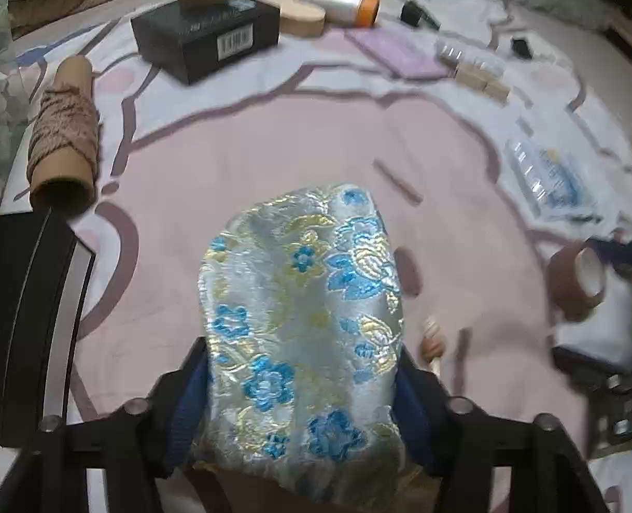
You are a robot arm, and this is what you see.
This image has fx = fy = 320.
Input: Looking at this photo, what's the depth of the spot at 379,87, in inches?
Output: roughly 8.8 inches
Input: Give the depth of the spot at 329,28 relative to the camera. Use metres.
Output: roughly 0.268 metres
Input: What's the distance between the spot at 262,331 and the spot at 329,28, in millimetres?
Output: roughly 310 millimetres
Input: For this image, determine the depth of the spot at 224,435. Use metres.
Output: roughly 0.092 metres
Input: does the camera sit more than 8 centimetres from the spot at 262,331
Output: yes
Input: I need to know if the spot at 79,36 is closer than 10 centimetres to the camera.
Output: no
